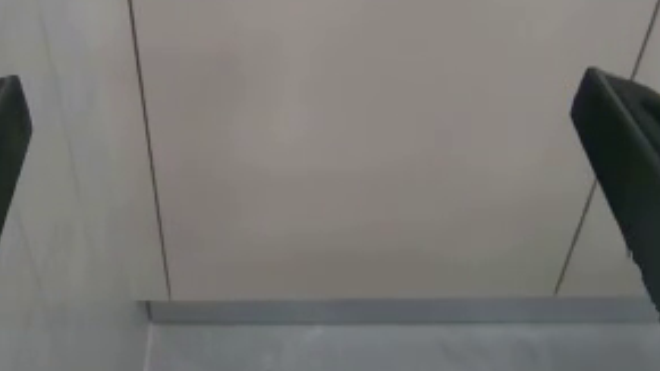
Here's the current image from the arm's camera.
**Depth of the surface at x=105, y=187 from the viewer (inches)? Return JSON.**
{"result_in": 24.2}

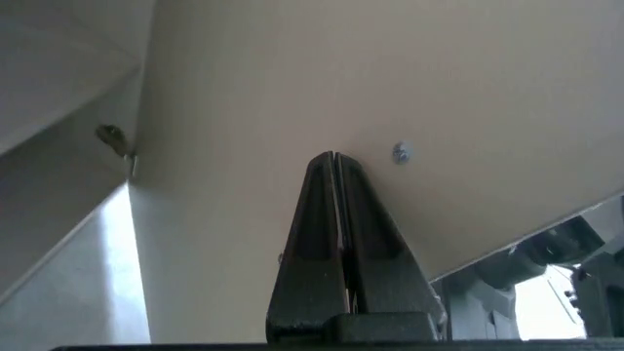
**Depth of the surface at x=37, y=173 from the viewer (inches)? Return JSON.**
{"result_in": 21.5}

